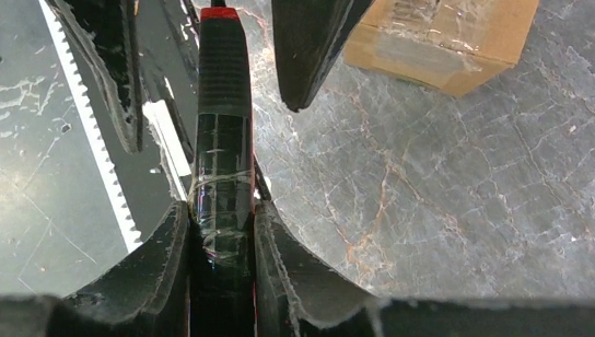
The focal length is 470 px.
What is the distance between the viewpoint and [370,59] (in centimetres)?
34.3

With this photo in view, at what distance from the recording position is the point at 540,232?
1.233 ft

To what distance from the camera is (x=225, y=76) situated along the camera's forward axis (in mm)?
142

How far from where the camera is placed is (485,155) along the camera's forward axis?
37.9 cm

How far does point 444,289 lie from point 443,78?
16.2cm

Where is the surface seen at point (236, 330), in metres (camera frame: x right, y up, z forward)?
(-0.016, -0.041, 0.119)

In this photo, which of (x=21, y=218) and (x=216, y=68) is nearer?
(x=216, y=68)

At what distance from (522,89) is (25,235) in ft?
1.43

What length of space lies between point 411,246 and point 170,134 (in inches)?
8.58

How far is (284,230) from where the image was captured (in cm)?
11.7

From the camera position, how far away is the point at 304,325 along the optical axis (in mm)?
62

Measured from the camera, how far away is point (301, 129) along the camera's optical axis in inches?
15.41

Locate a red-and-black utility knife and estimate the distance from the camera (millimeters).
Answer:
(222, 112), 137 millimeters

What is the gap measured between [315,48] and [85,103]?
326mm

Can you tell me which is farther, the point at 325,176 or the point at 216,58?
the point at 325,176

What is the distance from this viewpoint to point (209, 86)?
140 mm

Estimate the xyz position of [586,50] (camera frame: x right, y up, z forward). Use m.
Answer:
(0.208, 0.086, 0.373)
